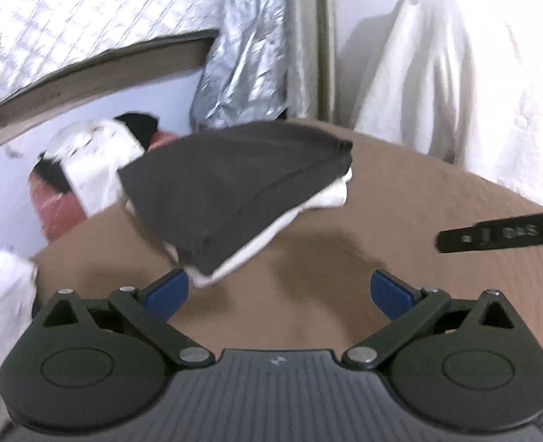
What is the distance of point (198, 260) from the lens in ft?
1.251

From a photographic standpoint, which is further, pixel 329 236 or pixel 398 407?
pixel 329 236

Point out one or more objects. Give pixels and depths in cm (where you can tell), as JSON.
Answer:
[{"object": "folded dark grey knit garment", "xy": [234, 182]}, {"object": "folded white garment", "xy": [310, 201]}, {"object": "pink case", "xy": [59, 201], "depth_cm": 53.8}]

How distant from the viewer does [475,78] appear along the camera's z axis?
591 mm

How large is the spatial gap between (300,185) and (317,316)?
0.693 ft

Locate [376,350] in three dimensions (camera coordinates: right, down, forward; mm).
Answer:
(27, 33, 65)

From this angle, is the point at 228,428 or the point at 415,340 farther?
the point at 415,340

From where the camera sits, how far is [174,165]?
0.466 meters

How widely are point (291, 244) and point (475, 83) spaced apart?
69.8 centimetres

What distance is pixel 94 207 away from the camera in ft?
1.971

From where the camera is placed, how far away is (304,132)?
21.94 inches

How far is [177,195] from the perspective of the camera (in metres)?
0.431

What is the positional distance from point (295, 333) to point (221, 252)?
0.153 meters

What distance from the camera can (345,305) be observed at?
1.333 feet

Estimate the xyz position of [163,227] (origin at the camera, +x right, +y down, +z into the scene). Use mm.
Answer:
(-159, 9, 404)

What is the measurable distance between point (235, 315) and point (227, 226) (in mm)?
128

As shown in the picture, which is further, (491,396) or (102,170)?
(102,170)

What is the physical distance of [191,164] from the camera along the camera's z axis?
47.0 centimetres
